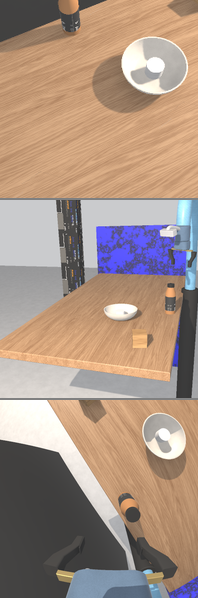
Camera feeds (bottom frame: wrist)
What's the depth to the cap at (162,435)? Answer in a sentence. In camera coordinates, the cap at (162,435) has a depth of 25.3 centimeters.
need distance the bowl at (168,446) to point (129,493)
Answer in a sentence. The bowl at (168,446) and point (129,493) sit about 19.6 centimeters from each other.
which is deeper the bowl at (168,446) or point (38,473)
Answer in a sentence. Between the bowl at (168,446) and point (38,473), the one lying at greater depth is point (38,473).
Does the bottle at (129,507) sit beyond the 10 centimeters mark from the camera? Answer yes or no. yes
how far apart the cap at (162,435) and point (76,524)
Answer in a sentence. Measured in 3D, the distance from the cap at (162,435) to point (76,524) is 59.4 centimeters.
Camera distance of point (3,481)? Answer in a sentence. The camera sees point (3,481) at a depth of 30.9 centimeters.
